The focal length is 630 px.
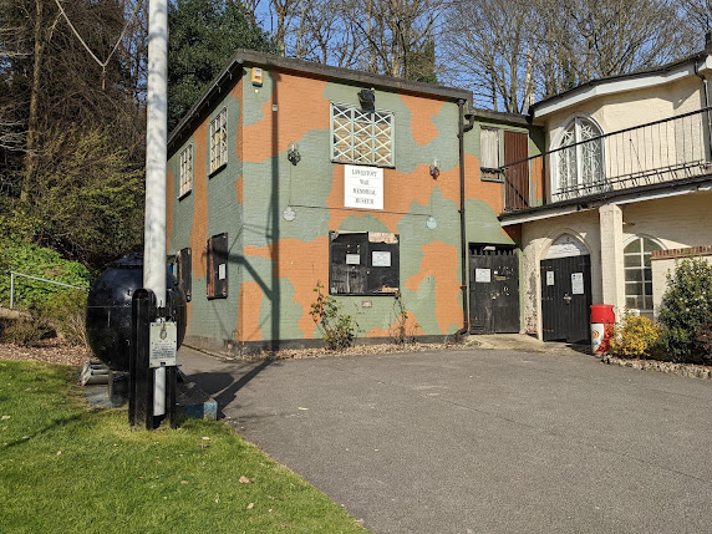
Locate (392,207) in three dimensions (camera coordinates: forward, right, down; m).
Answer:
(13.78, 0.81, -1.32)

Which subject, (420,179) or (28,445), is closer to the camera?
(28,445)

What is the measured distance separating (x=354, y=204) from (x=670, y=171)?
6.65 meters

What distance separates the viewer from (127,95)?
2580 cm

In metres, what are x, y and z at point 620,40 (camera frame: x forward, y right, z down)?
(23.94, 10.25, -8.77)

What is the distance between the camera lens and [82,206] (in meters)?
20.7

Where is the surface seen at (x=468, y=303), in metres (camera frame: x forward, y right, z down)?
(14.70, 2.66, 0.85)

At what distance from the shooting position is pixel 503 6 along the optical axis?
25.6 meters

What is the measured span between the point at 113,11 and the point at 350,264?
60.0 feet

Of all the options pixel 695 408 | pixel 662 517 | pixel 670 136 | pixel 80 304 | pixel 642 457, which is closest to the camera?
pixel 662 517

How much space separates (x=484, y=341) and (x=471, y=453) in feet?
29.6

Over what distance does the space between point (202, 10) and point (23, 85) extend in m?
6.97

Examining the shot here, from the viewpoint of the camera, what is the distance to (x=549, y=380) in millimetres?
8953

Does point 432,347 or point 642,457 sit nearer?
point 642,457

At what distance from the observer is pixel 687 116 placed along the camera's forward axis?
12.1 metres

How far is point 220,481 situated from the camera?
4368 millimetres

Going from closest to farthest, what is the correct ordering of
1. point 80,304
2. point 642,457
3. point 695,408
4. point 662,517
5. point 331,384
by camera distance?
point 662,517 → point 642,457 → point 695,408 → point 331,384 → point 80,304

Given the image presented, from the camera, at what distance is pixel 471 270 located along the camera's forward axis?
591 inches

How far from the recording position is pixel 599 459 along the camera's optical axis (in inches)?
196

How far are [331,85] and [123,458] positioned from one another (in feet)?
33.7

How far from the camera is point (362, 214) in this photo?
1347cm

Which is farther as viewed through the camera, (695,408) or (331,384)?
(331,384)

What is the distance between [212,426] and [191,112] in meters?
11.9
